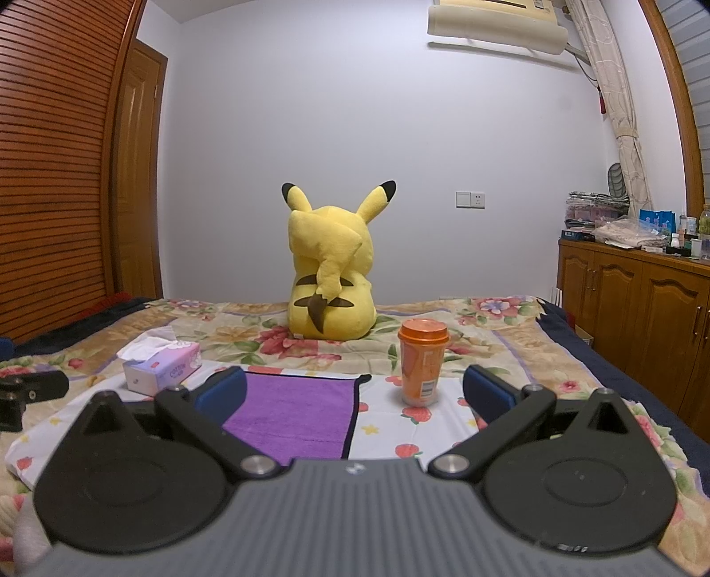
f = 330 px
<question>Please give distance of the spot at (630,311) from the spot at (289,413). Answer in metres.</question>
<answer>1.41 m.</answer>
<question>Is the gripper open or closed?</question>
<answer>It's open.</answer>
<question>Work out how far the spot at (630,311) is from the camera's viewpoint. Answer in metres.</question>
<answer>1.05 m.</answer>
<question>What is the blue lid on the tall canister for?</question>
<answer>The canister's lid is orange, not blue, and its purpose isn't clear from the photo.</answer>
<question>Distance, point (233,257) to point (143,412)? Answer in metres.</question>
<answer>2.00 m.</answer>
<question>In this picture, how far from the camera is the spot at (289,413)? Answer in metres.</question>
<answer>0.49 m.</answer>
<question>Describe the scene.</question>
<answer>A gripper reaches over a bed-like surface with floral fabric, where a purple cloth, a tissue box and an orange-lidded container sit. A large yellow plush with black-tipped ears is behind them, facing away, against a plain pale wall. A wooden door is on the left, and wooden cabinets with assorted items on top are on the right.</answer>
